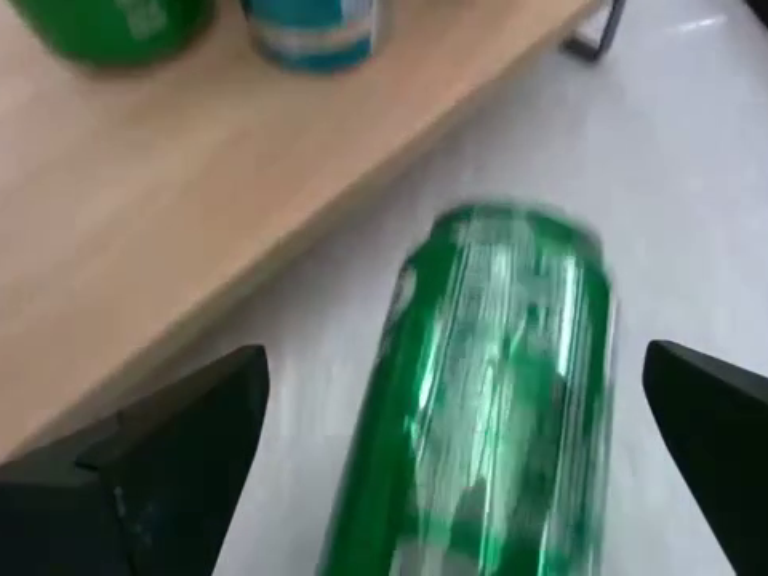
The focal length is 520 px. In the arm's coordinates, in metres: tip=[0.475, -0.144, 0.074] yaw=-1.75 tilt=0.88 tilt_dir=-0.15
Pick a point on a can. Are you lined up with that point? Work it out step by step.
Can: pixel (104, 32)
Going straight down, the gripper lands at: (446, 454)
Offset right in the image: about -0.109 m
Offset up in the image: about 0.119 m
Image right, in the arm's axes = (cos(yaw), sin(yaw)) = (cos(-1.75), sin(-1.75)) = (-0.178, -0.984)
Image up, in the arm's axes = (-sin(yaw), cos(yaw)) = (0.984, -0.178)
Move = offset right * image right + offset up * image up = -0.109 * (-0.178, -0.984) + 0.119 * (0.984, -0.178) = (0.136, 0.086) m
Target = tip + move = (0.475, -0.144) + (0.136, 0.086) = (0.611, -0.058) m
Length of the move = sqrt(0.136^2 + 0.086^2) = 0.161 m
Lined up (within 0.02 m)? 0.161 >= 0.02, so no
